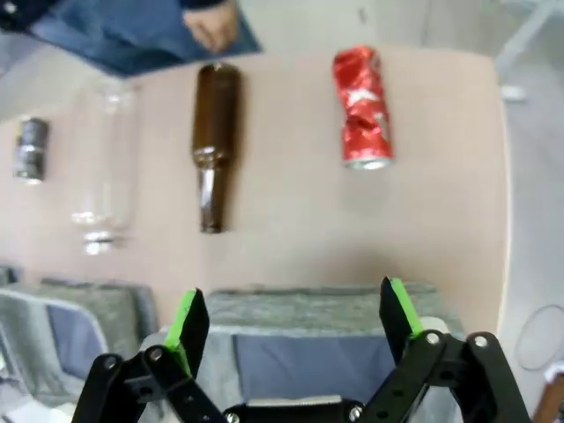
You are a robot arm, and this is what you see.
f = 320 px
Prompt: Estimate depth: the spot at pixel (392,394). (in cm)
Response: Looks like 7.5 cm.

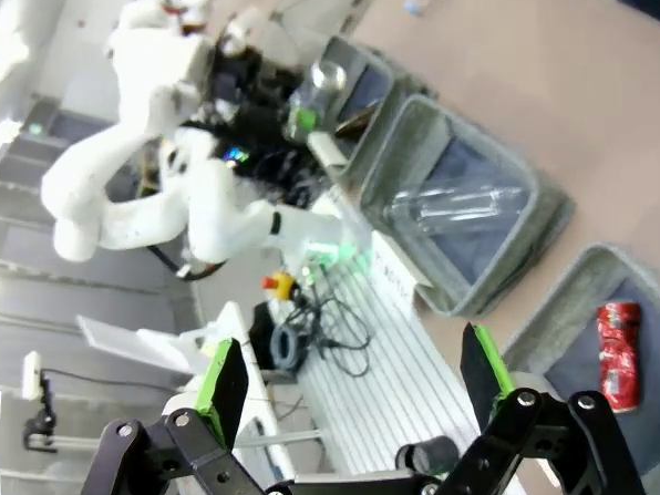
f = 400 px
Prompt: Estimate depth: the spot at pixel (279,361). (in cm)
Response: Looks like 113.6 cm.

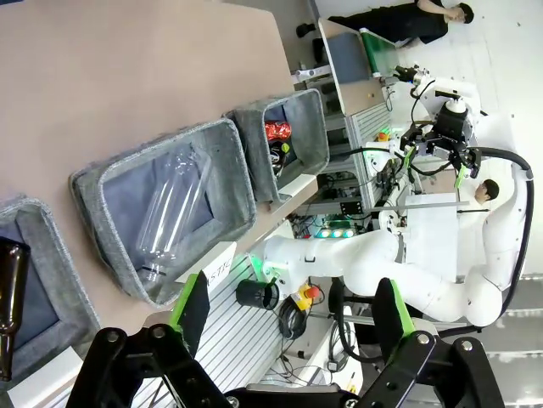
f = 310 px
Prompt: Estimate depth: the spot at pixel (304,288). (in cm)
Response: Looks like 105.0 cm.

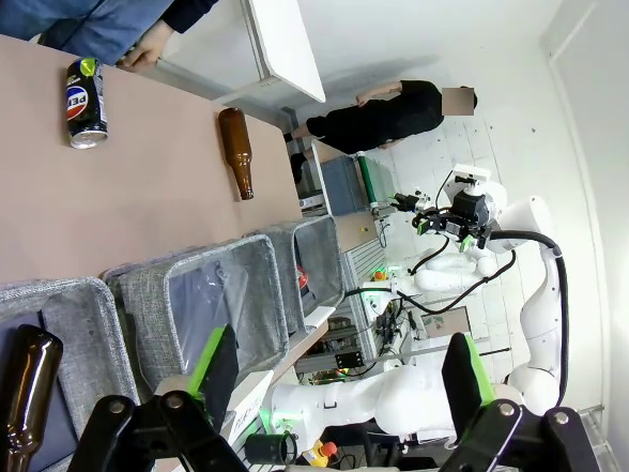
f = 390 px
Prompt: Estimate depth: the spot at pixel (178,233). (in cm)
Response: Looks like 60.2 cm.

